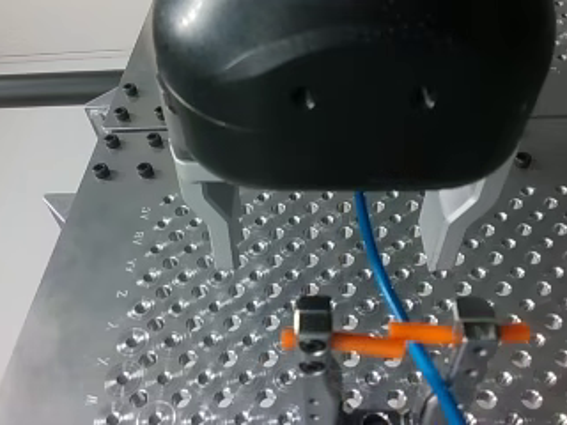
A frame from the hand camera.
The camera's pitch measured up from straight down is 42°.
